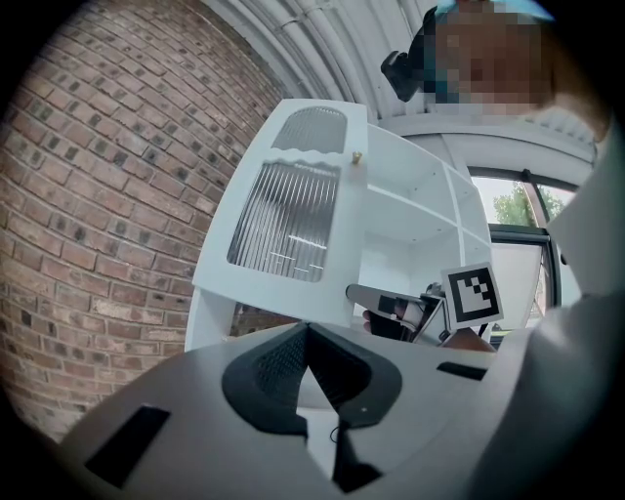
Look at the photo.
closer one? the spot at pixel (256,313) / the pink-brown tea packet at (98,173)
I can't find the pink-brown tea packet in this picture.
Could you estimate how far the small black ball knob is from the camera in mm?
This photo doesn't show any small black ball knob.
is there a knob here
yes
Point to a door, then give the depth in mm.
(294,283), 248 mm
